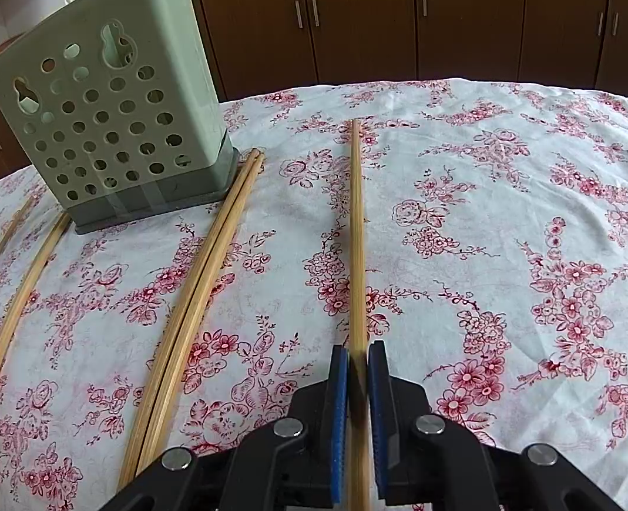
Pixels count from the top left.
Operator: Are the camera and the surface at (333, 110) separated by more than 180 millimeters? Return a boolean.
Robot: True
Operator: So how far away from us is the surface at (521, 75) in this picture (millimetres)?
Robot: About 1156 millimeters
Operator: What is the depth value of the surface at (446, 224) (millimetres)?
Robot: About 173 millimeters
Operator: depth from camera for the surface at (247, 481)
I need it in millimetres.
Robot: About 62 millimeters
